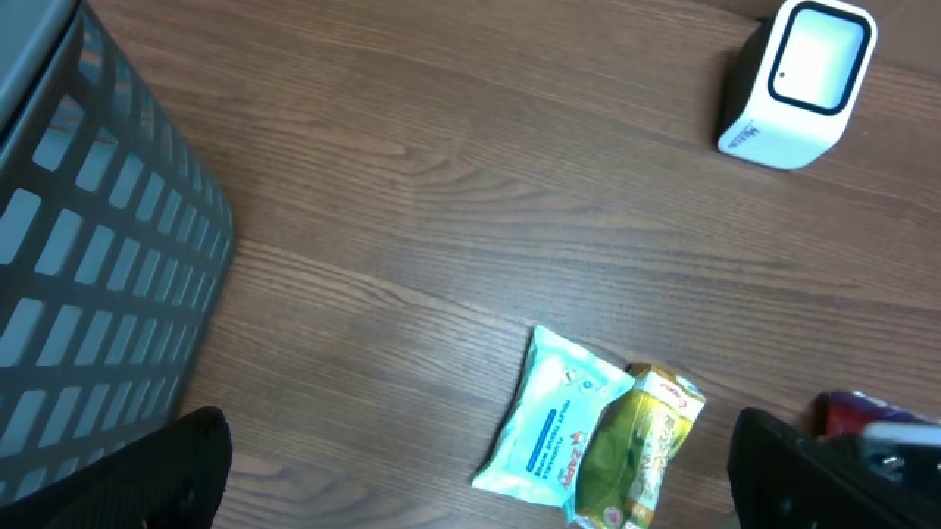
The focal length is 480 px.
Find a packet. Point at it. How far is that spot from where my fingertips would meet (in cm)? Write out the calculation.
Where the fingertips would meet: pixel (468, 435), depth ≈ 9.5 cm
Packet: pixel (569, 384), depth ≈ 37.3 cm
Ahead = object depth - fingertip depth = 37.3 - 9.5 = 27.8 cm
Right of the fingertips ≈ 7.6 cm
Down from the fingertips ≈ 5.8 cm
Total distance = sqrt(ahead^2 + right^2 + down^2) = sqrt(27.8^2 + 7.6^2 + 5.8^2) = 29.4 cm
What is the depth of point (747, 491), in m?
0.09
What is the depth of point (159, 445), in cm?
7.4
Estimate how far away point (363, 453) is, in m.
0.37
